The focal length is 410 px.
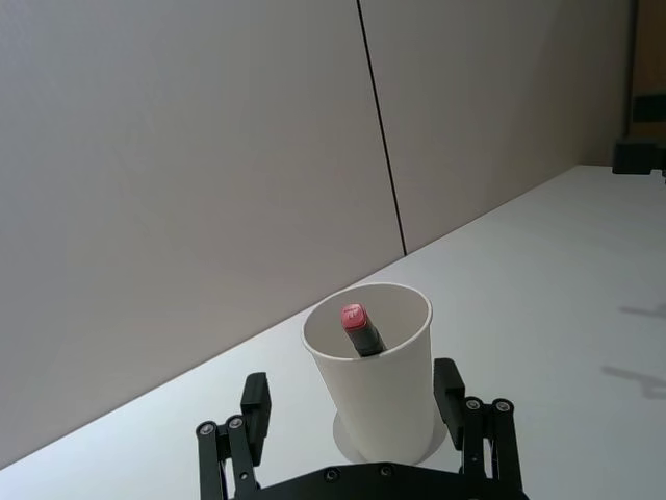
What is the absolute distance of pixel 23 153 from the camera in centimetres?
34.5

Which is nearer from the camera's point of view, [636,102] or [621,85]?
[636,102]

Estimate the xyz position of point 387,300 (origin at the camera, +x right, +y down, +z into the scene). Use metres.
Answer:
(0.039, 0.042, 0.309)

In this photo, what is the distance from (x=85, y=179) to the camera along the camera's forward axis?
0.37 m

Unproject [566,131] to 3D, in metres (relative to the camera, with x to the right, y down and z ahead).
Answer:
(0.401, -0.195, 0.704)

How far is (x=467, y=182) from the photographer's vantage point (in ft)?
2.05

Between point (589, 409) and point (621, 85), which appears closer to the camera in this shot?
point (589, 409)

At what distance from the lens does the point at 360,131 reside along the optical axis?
509 mm

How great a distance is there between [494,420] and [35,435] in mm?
453

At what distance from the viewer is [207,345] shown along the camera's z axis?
0.48 meters

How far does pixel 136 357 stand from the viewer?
43.9 cm

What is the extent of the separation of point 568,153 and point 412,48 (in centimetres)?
39.4

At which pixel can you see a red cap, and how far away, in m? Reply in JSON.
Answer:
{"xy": [355, 314], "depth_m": 0.216}

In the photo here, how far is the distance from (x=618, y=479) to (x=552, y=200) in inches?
19.03

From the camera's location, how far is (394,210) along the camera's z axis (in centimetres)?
56.7

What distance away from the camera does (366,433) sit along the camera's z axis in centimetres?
28.2

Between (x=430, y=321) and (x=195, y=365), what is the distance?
32.5 cm

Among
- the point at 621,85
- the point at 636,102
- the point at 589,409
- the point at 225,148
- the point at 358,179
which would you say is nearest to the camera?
the point at 636,102
